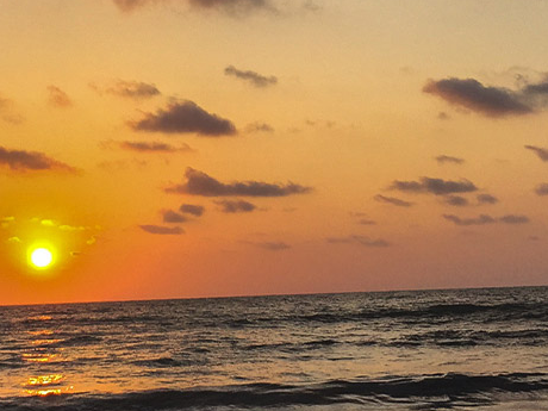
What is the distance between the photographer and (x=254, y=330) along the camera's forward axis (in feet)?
144

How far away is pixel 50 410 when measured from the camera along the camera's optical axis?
725 inches

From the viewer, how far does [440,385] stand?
69.7 feet

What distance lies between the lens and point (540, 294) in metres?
82.7

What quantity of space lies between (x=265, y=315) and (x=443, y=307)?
10.7 metres

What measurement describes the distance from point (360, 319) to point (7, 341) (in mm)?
17790

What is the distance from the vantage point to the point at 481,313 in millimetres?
51907

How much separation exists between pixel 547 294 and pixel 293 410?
224 feet

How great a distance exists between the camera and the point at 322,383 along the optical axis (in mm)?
22003

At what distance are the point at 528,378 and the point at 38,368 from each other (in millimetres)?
13658

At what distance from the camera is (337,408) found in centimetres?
1772

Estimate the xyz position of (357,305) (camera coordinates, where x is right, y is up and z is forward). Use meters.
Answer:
(5.84, -7.15, 71.01)

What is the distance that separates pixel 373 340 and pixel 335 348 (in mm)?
4034

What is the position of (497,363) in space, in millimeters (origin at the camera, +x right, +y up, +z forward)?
(5734, -4114, 26293)

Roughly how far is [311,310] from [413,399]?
45.5 meters

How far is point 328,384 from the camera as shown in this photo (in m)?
21.8

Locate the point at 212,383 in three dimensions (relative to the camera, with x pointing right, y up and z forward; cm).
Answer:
(-143, -400, 2199)

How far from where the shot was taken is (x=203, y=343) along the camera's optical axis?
117 ft
